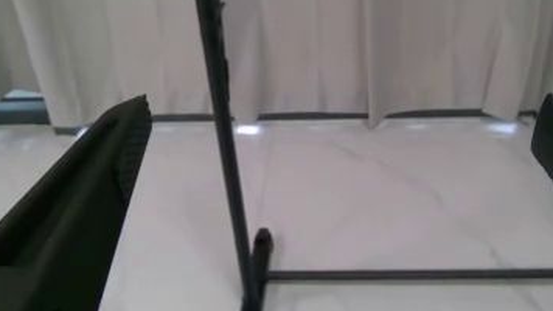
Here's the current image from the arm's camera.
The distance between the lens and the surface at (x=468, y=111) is 61.0 inches.
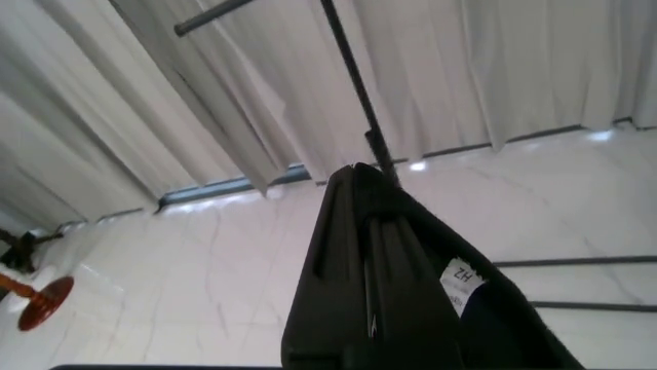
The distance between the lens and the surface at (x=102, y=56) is 70.2 inches.
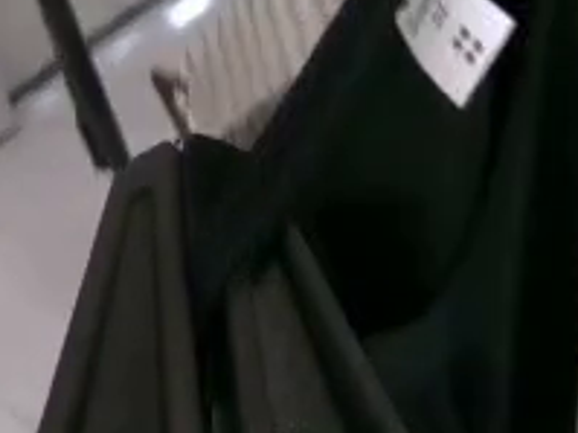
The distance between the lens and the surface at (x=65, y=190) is 63.3 inches.
